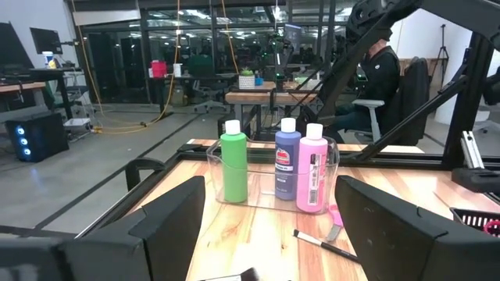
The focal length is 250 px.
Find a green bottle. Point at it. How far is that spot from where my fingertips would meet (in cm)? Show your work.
Where the fingertips would meet: pixel (275, 187), depth ≈ 11.0 cm
Green bottle: pixel (233, 139), depth ≈ 46.6 cm
Forward = object depth - fingertip depth = 46.6 - 11.0 = 35.6 cm
Right of the fingertips ≈ -4.4 cm
Down from the fingertips ≈ -2.6 cm
Distance = √(forward² + right² + down²) = √(35.6² + (-4.4)² + (-2.6)²) = 36.0 cm
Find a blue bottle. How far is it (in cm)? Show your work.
Location: (289, 136)
Edge pixels: (288, 118), (288, 200)
Span in pixels = 200 - 118 = 82 px
Real span ≈ 15.7 cm
Depth = focal length × real span / span in pixels = 250 × 15.7 / 82 = 47.9 cm
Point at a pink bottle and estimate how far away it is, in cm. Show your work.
Location: (313, 147)
Edge pixels: (309, 211), (314, 123)
Span in pixels = √((314 - 309)² + (211 - 123)²) = 88 px
Real span ≈ 16.5 cm
Depth = focal length × real span / span in pixels = 250 × 16.5 / 88 = 46.9 cm
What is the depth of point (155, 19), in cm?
444.6
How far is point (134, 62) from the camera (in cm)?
468.1
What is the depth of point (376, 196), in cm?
8.3
